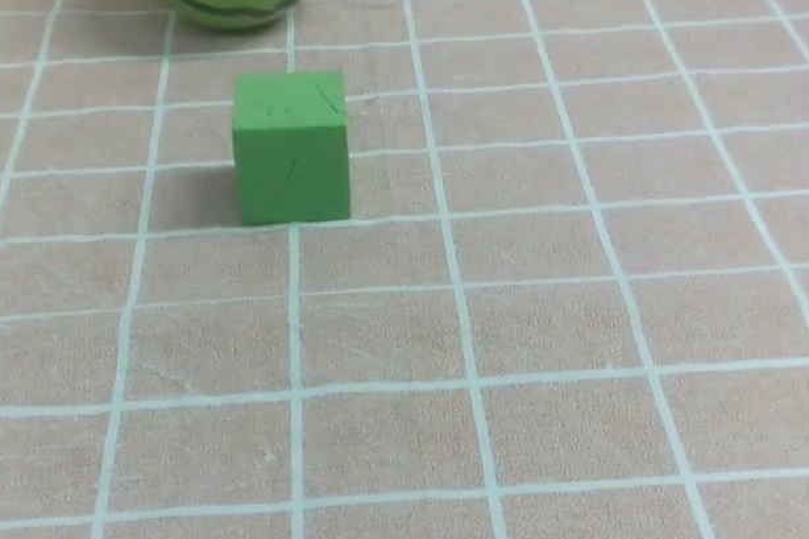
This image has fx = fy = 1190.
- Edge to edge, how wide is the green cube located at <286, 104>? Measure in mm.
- Just about 35 millimeters.
